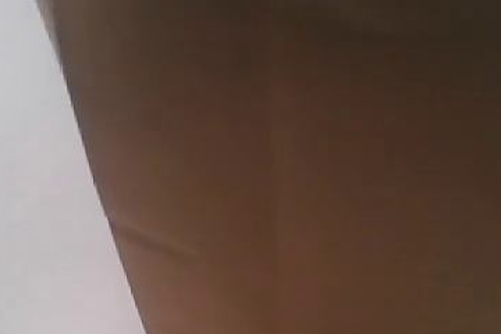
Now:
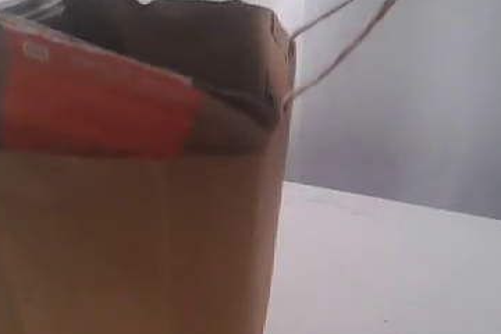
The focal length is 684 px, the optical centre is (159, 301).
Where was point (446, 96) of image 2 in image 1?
out of view
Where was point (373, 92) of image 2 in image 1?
out of view
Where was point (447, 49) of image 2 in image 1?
out of view
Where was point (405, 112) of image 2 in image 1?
out of view
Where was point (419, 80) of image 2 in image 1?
out of view
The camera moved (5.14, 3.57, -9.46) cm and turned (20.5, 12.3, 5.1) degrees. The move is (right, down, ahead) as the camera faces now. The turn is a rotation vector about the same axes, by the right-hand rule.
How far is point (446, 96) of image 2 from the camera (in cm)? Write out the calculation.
Same point in image 1: out of view, so can't triangulate
Depth by eye ≈ 70.1 cm
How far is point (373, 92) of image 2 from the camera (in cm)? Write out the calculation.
Same point in image 1: out of view, so can't triangulate
Depth by eye ≈ 73.1 cm
